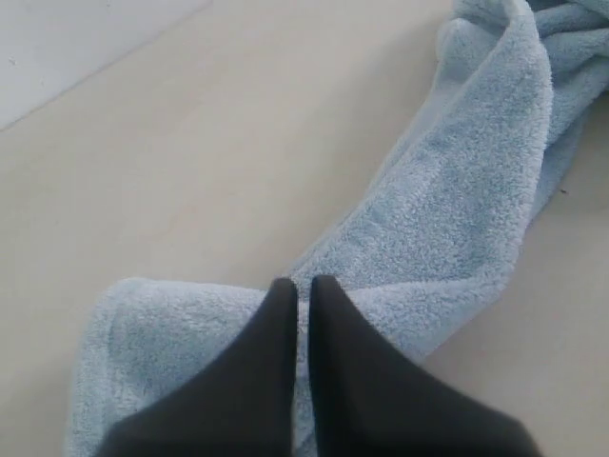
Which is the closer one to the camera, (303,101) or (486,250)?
(486,250)

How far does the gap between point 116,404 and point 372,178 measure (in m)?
0.20

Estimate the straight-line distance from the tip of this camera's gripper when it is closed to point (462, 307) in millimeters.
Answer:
125

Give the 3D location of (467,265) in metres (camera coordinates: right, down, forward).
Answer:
(0.084, 0.029, 0.239)

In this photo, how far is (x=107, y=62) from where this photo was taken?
0.44m

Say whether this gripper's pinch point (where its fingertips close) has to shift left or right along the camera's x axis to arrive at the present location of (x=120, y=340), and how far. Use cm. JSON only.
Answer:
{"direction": "left", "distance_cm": 8.7}

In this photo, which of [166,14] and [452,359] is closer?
[452,359]

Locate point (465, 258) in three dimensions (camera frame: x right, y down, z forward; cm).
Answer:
(8.4, 2.6, 24.2)

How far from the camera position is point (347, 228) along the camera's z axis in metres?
0.26

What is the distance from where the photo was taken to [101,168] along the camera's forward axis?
380 millimetres

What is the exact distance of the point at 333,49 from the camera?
15.50 inches

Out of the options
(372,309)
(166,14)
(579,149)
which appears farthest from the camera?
(166,14)

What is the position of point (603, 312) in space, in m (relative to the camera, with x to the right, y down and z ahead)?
(0.159, 0.056, 0.250)

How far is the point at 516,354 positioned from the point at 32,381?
28.7 cm

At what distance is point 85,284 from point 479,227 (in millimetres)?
259

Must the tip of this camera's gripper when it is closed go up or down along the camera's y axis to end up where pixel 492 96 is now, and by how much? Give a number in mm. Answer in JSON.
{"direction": "up", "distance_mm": 95}

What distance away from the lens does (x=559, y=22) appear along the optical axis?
0.30 m

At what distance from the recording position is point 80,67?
0.43 meters

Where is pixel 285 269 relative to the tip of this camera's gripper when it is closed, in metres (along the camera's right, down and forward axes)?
(-0.012, 0.008, 0.178)

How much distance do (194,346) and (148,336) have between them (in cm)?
2.3

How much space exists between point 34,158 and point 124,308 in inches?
9.66

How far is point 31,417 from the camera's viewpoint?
285 mm

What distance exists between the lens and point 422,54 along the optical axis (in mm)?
371

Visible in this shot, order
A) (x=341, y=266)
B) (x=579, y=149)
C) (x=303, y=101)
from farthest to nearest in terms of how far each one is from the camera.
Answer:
(x=303, y=101)
(x=579, y=149)
(x=341, y=266)

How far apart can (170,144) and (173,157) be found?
15 mm

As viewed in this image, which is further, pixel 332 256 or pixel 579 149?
pixel 579 149

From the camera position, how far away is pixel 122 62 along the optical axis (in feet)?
1.46
